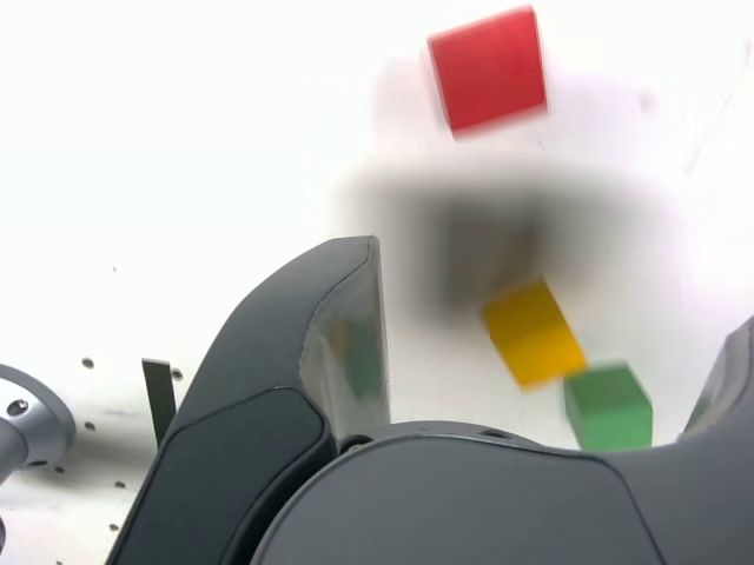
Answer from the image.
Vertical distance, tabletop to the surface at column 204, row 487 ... 8.0 inches
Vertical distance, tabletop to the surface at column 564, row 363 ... 1.5 inches
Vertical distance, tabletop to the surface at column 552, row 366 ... 1.5 inches
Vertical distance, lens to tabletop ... 9.6 inches
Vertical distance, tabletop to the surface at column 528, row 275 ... 0.0 inches
